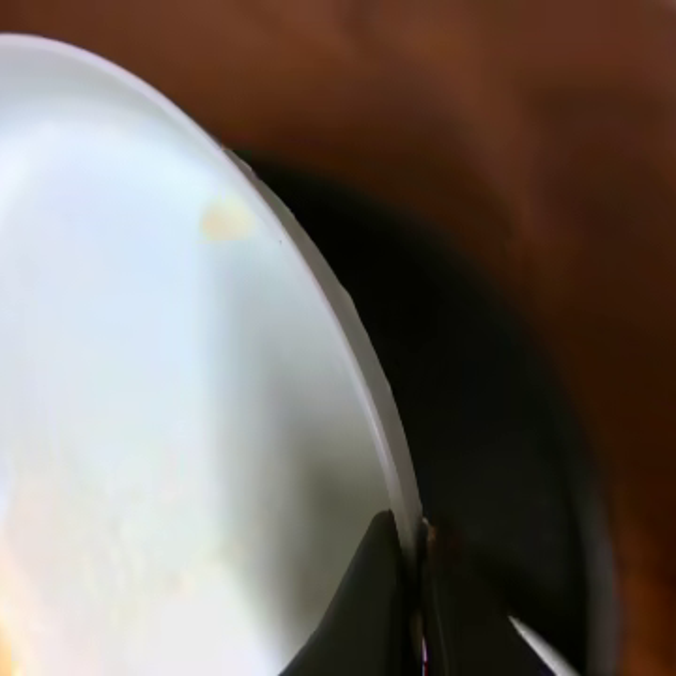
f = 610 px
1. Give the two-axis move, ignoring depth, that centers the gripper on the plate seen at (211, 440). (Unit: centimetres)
You'd go 3.1cm left and 1.3cm up.
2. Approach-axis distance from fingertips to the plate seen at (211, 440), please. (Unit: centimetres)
Roughly 1.4cm.
